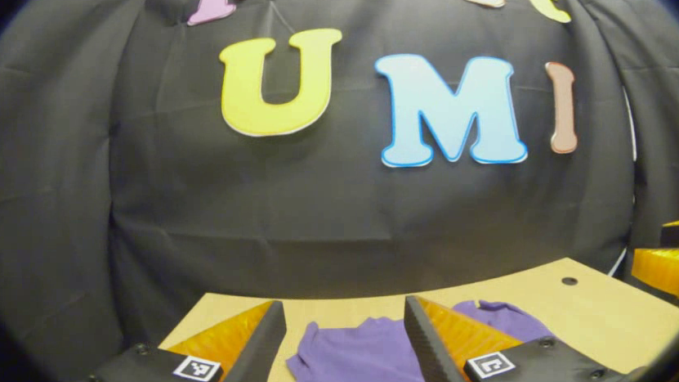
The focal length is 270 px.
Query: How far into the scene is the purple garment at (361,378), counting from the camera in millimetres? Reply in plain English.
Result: The purple garment at (361,378) sits about 323 mm away.
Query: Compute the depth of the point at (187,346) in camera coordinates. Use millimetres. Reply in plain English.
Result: It's 80 mm away.
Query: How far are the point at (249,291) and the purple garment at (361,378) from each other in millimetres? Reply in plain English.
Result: About 474 mm, straight-line.
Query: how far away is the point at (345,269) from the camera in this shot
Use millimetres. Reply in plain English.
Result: Estimated at 663 mm.
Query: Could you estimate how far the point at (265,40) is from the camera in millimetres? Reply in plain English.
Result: Approximately 588 mm.
